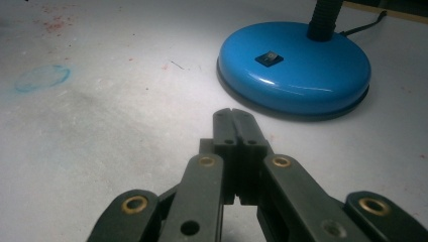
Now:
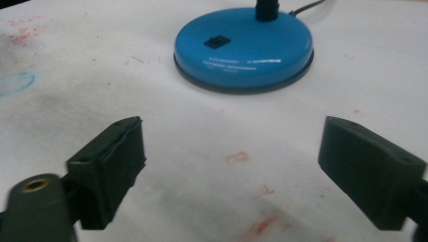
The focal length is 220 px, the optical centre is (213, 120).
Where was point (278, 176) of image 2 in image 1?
hidden
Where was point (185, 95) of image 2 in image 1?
hidden
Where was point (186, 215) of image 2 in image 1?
out of view
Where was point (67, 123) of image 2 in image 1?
[104, 129]
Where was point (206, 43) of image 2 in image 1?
[257, 60]
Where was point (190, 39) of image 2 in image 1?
[238, 52]
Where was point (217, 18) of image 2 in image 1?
[265, 31]
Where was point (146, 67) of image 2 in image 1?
[186, 74]
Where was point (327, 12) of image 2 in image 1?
[376, 36]
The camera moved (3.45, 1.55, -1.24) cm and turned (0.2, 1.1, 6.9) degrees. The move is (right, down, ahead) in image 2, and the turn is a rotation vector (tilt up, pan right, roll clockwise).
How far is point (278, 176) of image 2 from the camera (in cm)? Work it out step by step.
Same point in image 1: hidden, so can't triangulate
Depth ≈ 13.4 cm
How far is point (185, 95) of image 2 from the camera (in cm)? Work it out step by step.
Same point in image 1: hidden, so can't triangulate
Depth ≈ 19.6 cm
